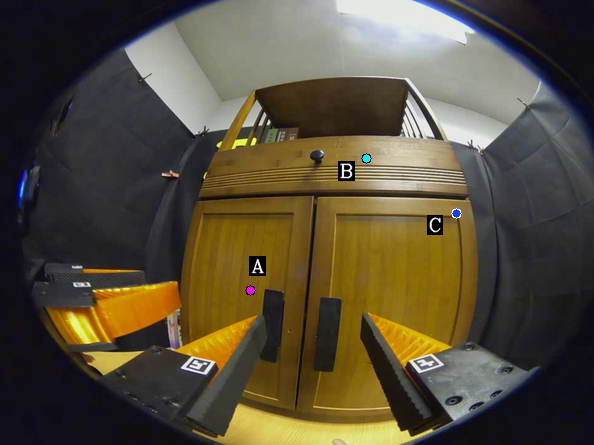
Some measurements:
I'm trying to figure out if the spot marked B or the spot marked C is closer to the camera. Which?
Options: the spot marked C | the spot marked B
the spot marked C
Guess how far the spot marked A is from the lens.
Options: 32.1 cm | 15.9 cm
32.1 cm
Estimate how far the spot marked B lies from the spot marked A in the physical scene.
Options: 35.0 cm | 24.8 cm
35.0 cm
